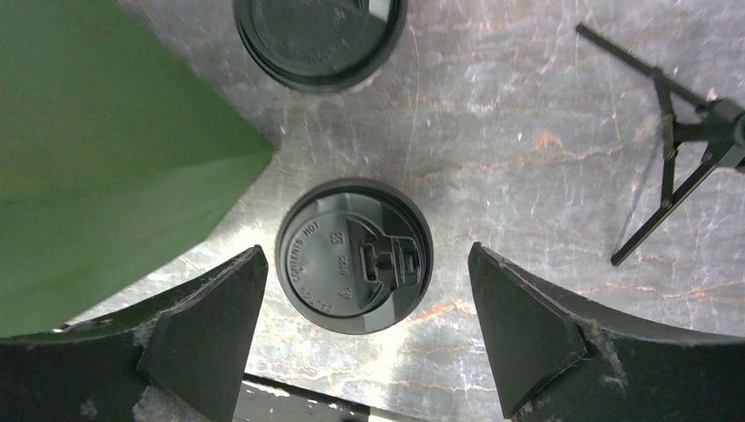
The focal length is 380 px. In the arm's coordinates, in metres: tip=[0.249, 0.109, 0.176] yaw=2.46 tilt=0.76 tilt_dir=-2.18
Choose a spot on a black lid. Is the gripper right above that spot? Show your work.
Black lid: at (352, 252)
Going straight down, the gripper lands at: (374, 231)
Gap right in the picture ≈ -0.011 m
Gap up in the picture ≈ -0.012 m
Picture right, in the arm's axes = (cos(yaw), sin(yaw)) = (cos(2.46), sin(2.46)) = (-0.777, 0.630)
Picture up, in the arm's axes = (-sin(yaw), cos(yaw)) = (-0.630, -0.777)
Move = gap right * picture right + gap up * picture up = -0.011 * (-0.777, 0.630) + (-0.012) * (-0.630, -0.777) = (0.016, 0.002) m
New position = tip + move = (0.249, 0.109) + (0.016, 0.002) = (0.265, 0.111) m
Length of the move = sqrt(0.016^2 + 0.002^2) = 0.016 m
Lined up (within 0.02 m)? 0.016 < 0.02, so yes
